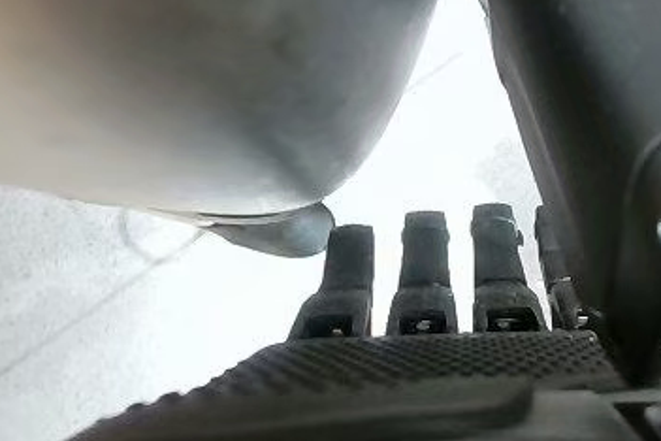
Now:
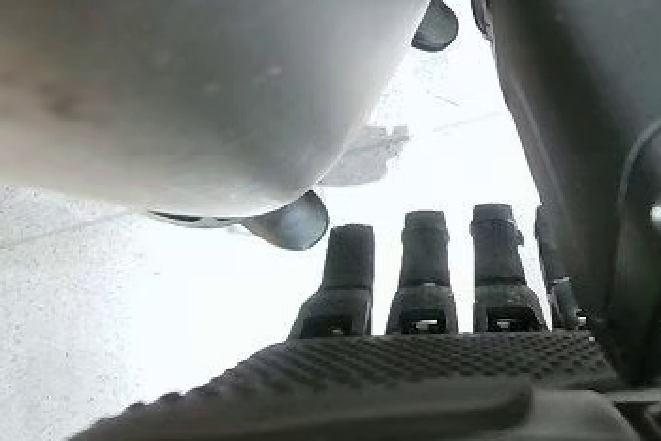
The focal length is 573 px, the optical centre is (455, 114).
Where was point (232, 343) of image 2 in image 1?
hidden
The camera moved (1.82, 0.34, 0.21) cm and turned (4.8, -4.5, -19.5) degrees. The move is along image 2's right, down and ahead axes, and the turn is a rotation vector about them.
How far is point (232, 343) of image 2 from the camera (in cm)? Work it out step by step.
Same point in image 1: hidden, so can't triangulate
Estimated depth ≈ 63.1 cm
